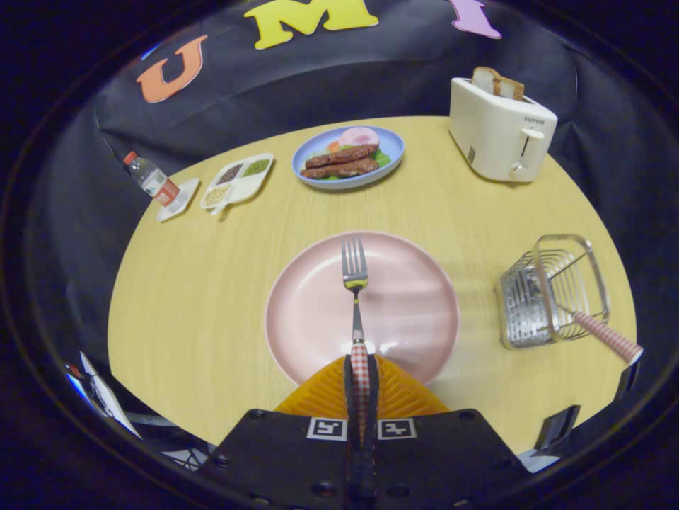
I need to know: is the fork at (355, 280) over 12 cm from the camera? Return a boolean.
True

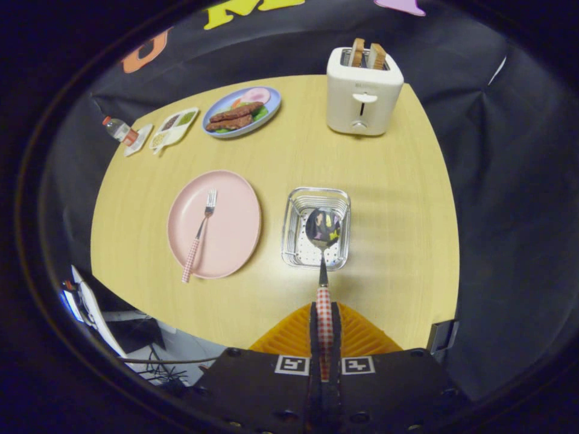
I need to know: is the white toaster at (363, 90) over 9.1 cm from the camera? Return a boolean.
True

